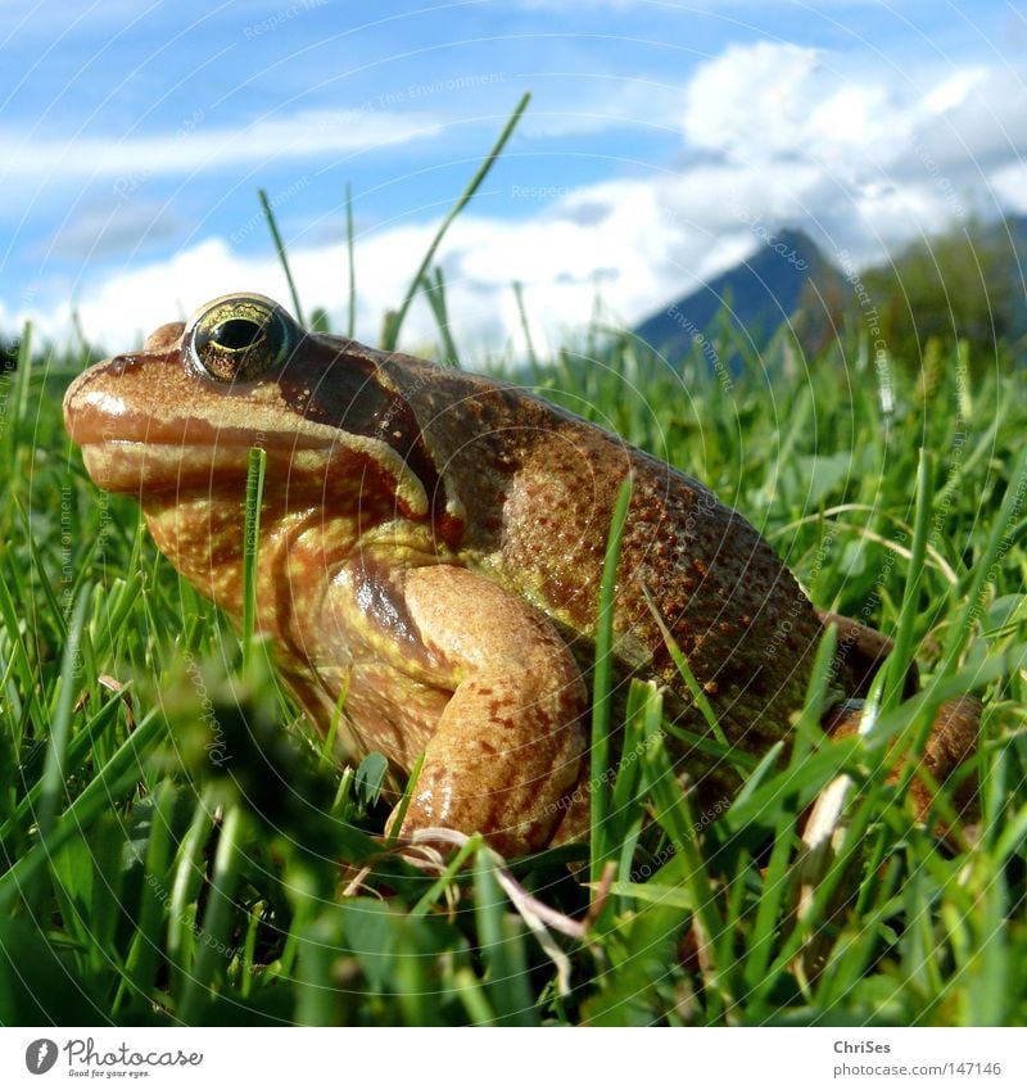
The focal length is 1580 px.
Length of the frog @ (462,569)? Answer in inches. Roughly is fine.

3 inches

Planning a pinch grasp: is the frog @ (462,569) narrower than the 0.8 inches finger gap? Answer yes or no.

No

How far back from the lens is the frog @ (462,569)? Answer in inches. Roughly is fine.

5 inches

